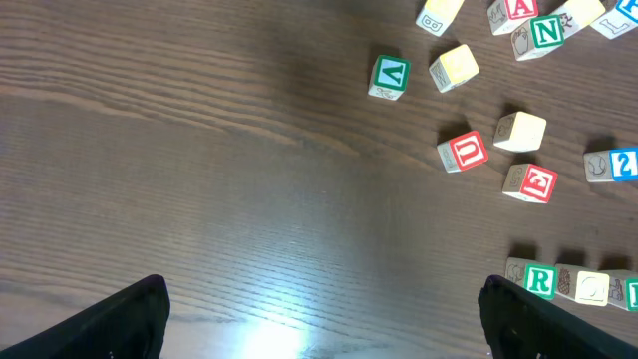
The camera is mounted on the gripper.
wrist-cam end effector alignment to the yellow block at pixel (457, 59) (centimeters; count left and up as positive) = [-12.6, +4.1]
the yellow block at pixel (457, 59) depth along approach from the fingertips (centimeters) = 24.8
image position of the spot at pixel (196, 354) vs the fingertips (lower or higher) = lower
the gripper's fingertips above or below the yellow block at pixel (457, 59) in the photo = below
